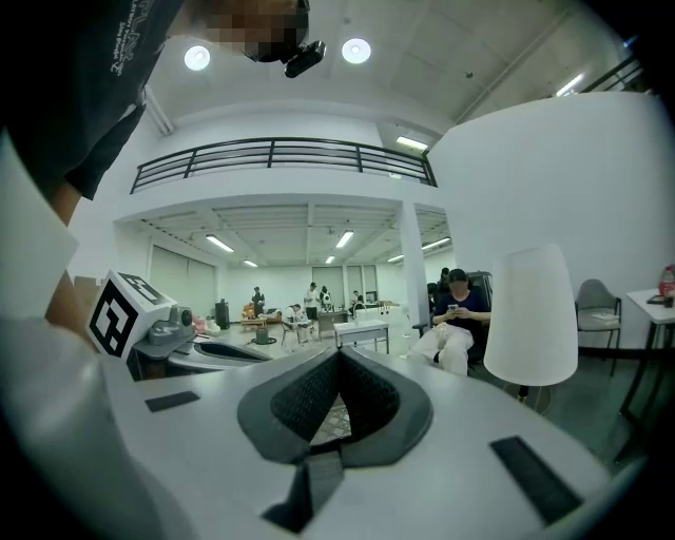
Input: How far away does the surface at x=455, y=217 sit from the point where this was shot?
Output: 7.7 ft
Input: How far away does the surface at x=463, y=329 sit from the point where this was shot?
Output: 3.6 ft
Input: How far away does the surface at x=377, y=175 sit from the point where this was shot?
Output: 7.5 ft
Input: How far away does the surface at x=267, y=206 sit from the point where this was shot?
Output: 8.6 ft
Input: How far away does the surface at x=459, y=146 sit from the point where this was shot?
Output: 6.4 ft
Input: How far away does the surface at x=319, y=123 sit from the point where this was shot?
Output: 8.6 ft
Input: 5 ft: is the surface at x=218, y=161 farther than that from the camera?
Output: yes
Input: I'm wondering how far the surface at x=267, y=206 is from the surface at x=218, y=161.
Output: 3.9 ft
